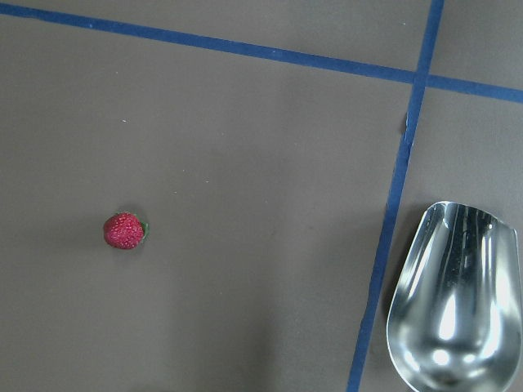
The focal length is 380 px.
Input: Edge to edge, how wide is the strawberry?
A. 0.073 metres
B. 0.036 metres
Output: B
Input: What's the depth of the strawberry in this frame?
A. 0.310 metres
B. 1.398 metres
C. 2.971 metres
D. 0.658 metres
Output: A
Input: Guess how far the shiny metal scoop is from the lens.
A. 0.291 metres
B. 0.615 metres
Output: A
